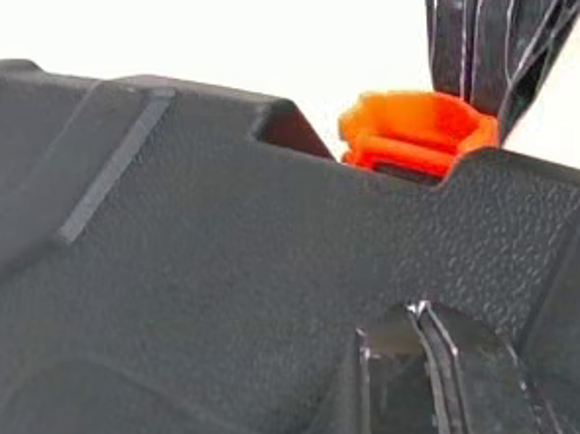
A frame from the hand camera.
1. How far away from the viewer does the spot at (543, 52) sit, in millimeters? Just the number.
137
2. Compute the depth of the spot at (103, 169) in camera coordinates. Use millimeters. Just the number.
152
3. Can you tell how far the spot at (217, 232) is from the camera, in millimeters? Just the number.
133
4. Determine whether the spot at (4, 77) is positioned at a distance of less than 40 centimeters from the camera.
yes
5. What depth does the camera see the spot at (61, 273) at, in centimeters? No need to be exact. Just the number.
14
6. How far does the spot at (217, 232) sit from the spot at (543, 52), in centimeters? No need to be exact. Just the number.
7
